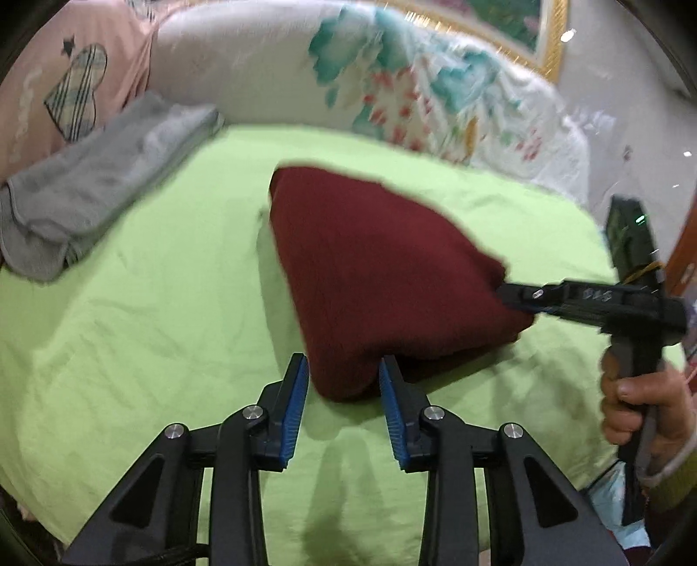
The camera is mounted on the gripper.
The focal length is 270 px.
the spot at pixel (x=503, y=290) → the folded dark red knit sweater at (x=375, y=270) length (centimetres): 13
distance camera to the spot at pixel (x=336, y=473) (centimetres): 14
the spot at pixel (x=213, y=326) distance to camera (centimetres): 20
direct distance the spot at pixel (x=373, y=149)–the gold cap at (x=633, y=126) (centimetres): gold cap not found
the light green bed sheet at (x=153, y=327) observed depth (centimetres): 18
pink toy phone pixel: not in the image
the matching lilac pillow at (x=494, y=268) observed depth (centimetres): not found
